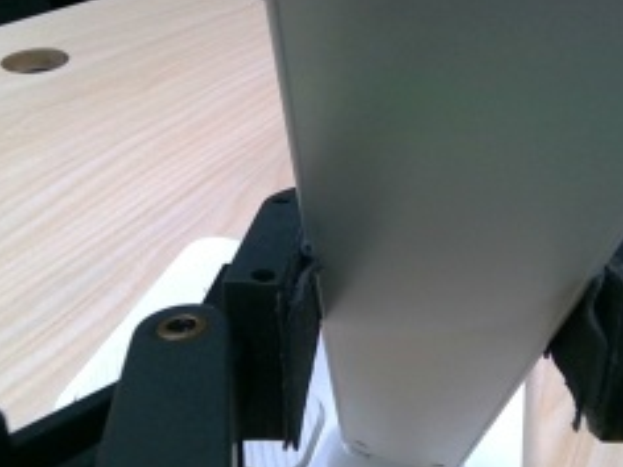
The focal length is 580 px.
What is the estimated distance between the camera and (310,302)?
8.9 centimetres

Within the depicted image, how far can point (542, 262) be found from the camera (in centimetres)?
7.2

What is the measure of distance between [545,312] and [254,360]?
1.65 inches

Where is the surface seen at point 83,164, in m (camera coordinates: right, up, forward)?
(-0.141, 0.043, 0.374)

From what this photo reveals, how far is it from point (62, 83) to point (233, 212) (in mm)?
213

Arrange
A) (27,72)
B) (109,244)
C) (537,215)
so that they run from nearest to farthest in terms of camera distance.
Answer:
(537,215), (109,244), (27,72)

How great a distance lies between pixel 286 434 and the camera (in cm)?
8.5

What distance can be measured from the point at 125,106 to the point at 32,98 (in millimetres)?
66

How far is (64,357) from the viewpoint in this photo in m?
0.262

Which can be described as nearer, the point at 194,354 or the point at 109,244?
the point at 194,354

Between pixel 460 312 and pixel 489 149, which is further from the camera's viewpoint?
pixel 460 312

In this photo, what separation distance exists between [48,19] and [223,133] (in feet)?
0.874

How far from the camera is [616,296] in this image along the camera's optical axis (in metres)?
0.074

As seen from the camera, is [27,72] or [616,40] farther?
[27,72]

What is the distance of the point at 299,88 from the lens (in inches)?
2.43

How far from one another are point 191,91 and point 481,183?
1.381 ft

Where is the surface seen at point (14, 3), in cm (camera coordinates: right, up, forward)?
(-101.6, 79.4, 206.0)

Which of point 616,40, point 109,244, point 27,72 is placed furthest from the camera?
point 27,72

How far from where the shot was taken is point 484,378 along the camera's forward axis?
0.104 meters

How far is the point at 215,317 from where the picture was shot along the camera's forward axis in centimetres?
7.4

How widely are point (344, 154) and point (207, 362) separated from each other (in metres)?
0.028

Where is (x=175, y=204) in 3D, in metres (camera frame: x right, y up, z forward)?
(-0.078, 0.017, 0.345)

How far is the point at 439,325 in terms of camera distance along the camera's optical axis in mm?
91
